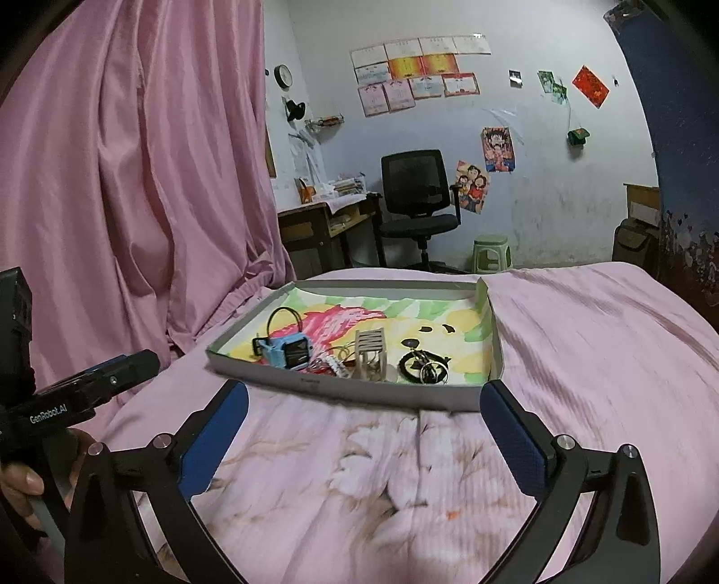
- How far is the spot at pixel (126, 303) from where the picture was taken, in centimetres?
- 42.3 centimetres.
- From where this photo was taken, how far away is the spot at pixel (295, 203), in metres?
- 1.604 metres.
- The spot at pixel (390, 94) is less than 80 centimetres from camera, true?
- No.
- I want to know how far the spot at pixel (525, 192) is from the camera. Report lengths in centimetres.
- 174.9 centimetres.
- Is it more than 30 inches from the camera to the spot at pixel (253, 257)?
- Yes.
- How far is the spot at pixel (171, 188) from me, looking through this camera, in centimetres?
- 66.0 centimetres.
